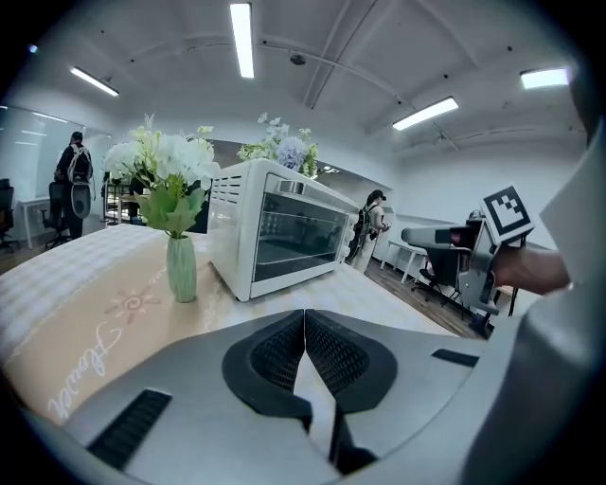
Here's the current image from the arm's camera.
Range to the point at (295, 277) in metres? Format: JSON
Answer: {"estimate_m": 0.36}
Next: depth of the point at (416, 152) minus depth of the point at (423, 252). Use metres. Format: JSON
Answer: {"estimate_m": 0.47}
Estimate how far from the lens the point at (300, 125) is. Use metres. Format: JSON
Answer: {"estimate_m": 2.83}
